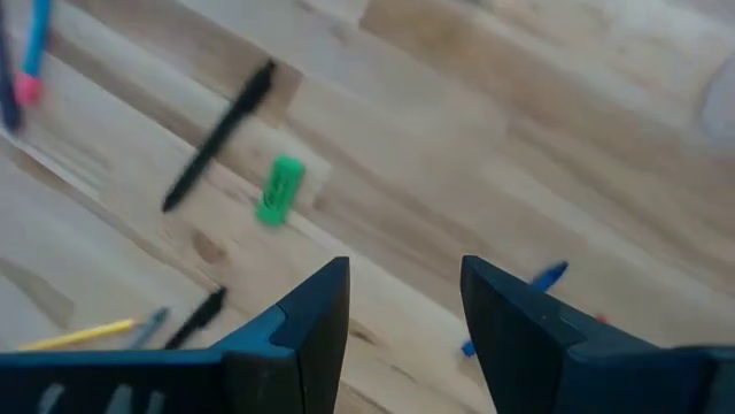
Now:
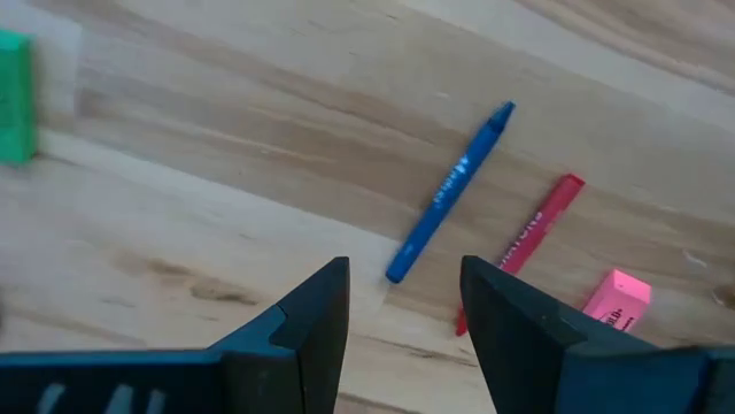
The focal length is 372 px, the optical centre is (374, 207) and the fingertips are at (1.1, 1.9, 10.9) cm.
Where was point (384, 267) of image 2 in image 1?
[462, 343]
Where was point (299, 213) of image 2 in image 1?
[418, 295]
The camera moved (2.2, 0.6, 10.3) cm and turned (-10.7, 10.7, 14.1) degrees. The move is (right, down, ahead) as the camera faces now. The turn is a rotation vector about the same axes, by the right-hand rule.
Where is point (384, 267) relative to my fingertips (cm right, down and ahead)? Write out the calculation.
Match in image 1: (462, 343)
Lens distortion: small, but the point shifts too little to triangulate reliably
Depth ≈ 16.6 cm
Right of the camera = (x - centre x) × depth / focal length = (384 - 374) × 16.6 / 372 = 0.4 cm
Down from the camera = (y - centre y) × depth / focal length = (267 - 207) × 16.6 / 372 = 2.7 cm
Offset = (right, down, depth) - fingertips = (0.4, 2.7, 16.6) - (1.1, 1.9, 10.9) = (-0.7, 0.8, 5.7) cm
Between the fingers? no
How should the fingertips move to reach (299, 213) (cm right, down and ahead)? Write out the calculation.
Match in image 1: (418, 295)
Lens distortion: small
Without the rotation = (418, 295) rotated by (10.7, -10.7, -14.1) degrees = (360, 220)
Shift in x = 360 - 299 = 61 px
Pixels from centre = 360 - 374 = -14 px
Depth = (focal length × move right - pixels from centre × move ahead) / shift = (372 × 2.2 - (-14) × 10.3) / 61 = (818.4 - (-144.2)) / 61 = 962.6 / 61 = 15.8 cm
Right of the camera = (x - centre x) × depth / focal length = (299 - 374) × 15.8 / 372 = -3.2 cm
Down from the camera = (y - centre y) × depth / focal length = (213 - 207) × 15.8 / 372 = 0.3 cm
Offset = (right, down, depth) - fingertips = (-3.2, 0.3, 15.8) - (1.1, 1.9, 10.9) = (-4.3, -1.6, 4.9) cm
Between the fingers? no
